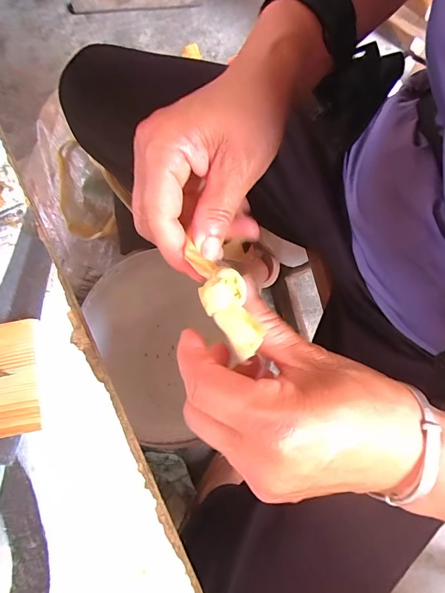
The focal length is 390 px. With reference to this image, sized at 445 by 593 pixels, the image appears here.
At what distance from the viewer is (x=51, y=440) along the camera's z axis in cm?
24.9

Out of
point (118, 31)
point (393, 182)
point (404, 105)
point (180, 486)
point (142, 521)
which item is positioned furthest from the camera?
point (118, 31)

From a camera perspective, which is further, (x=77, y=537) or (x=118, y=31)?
(x=118, y=31)

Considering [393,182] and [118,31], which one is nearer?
[393,182]

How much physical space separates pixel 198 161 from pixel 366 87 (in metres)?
0.134

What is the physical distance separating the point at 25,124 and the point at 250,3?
63.1cm

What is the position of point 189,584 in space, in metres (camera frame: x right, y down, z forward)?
(-0.020, 0.173, 0.232)

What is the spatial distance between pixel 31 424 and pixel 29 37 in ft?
3.450

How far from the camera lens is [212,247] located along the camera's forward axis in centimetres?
21.7

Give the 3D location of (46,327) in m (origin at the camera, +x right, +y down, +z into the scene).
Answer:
(-0.121, 0.021, 0.266)

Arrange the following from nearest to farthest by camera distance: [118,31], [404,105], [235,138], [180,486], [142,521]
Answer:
[235,138] < [142,521] < [404,105] < [180,486] < [118,31]

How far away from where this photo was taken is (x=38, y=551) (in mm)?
240

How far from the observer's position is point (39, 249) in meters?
0.284

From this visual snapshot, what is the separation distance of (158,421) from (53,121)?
550 mm

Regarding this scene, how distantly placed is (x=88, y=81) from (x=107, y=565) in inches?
16.95

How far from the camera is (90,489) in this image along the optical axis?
0.246m

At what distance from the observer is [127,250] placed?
63.3 centimetres

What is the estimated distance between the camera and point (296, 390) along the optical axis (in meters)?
0.164

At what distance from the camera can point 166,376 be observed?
0.760m

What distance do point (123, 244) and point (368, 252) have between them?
41.6 centimetres

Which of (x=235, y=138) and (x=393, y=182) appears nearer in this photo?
(x=235, y=138)

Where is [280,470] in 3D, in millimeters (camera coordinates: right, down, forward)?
(23, 69, 155)

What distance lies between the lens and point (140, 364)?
746 mm
